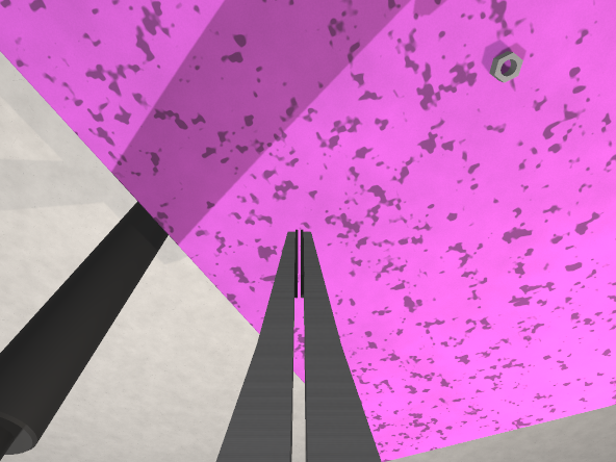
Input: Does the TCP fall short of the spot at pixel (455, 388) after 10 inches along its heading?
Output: no
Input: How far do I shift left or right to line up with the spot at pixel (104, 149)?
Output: Estimate: 4.8 inches to the left.
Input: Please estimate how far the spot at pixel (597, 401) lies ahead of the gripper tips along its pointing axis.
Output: Estimated 4.1 inches.
